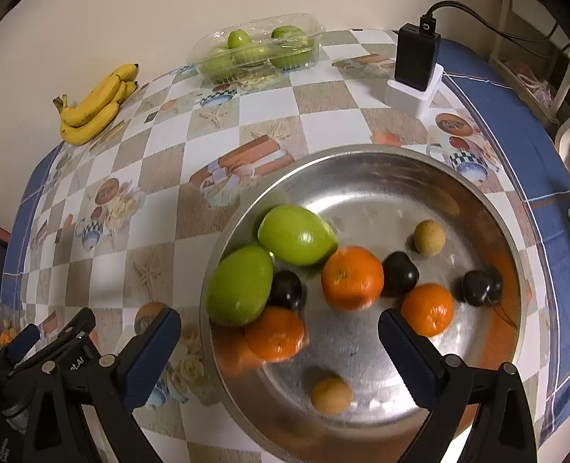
1. the depth at the surface at [79, 186]? Round it. Spell it out.
Twenty-eight centimetres.
2. In terms of distance to the camera, which is greater: the surface at [328, 100] or the surface at [201, 269]?
The surface at [328, 100].
3. Is distance camera to the surface at [181, 302] smaller than 13 centimetres? (yes/no)
No.
